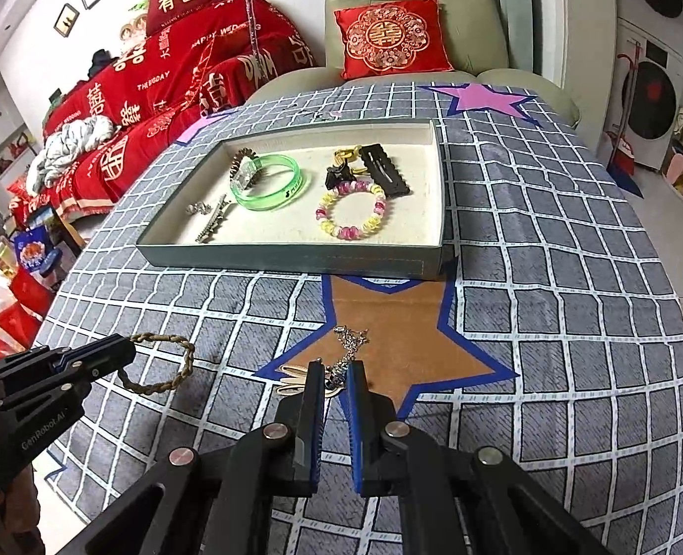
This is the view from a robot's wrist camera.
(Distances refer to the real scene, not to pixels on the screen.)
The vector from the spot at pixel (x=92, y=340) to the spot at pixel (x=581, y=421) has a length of 431 mm.
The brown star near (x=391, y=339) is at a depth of 191 mm.
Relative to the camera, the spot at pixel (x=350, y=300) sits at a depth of 213 mm.
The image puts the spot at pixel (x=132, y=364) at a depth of 213 mm.
